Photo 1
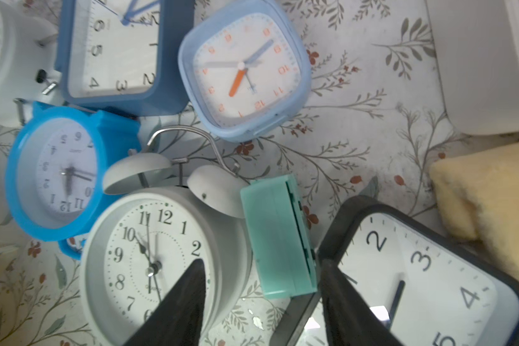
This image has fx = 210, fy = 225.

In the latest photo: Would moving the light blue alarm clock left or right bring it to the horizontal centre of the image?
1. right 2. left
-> 1.
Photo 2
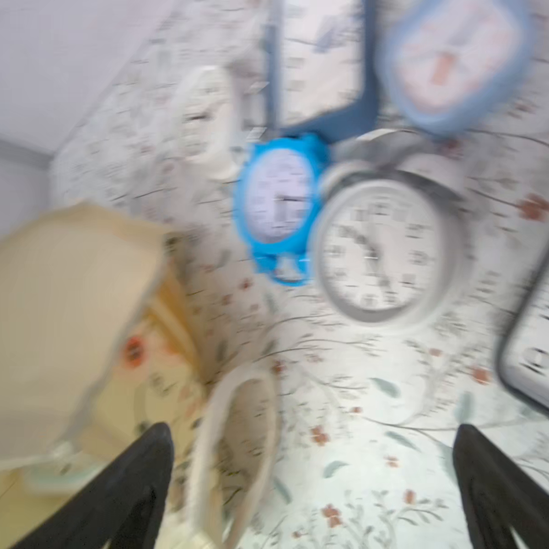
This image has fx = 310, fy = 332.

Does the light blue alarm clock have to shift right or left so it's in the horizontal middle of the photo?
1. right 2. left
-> 2.
